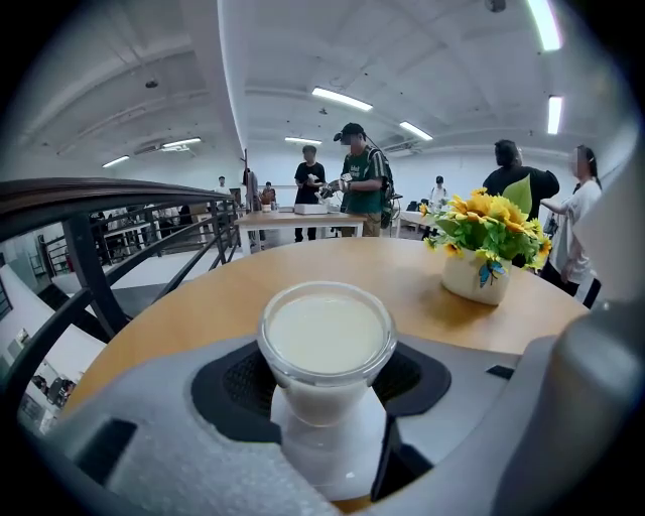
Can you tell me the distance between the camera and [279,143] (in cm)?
493.9

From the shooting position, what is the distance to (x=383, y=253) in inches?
15.76

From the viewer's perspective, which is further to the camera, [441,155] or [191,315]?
[441,155]

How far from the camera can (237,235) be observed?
2.479 metres

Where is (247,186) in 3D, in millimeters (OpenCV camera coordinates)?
(-1195, -1086, 2104)

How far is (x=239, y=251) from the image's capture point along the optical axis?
242.5cm

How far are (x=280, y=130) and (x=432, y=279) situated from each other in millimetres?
6153

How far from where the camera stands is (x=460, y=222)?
184mm

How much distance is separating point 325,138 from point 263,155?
7.973 feet

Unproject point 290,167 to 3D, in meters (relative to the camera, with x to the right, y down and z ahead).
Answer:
(-1.323, -3.516, 5.450)

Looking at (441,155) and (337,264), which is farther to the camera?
(441,155)

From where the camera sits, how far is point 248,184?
2079mm

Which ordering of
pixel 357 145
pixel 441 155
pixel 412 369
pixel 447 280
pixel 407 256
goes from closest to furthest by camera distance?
pixel 412 369
pixel 447 280
pixel 407 256
pixel 357 145
pixel 441 155

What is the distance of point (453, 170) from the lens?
3.583 meters

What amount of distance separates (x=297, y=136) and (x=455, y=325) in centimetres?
653.6

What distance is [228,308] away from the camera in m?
0.176

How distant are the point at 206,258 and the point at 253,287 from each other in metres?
2.869
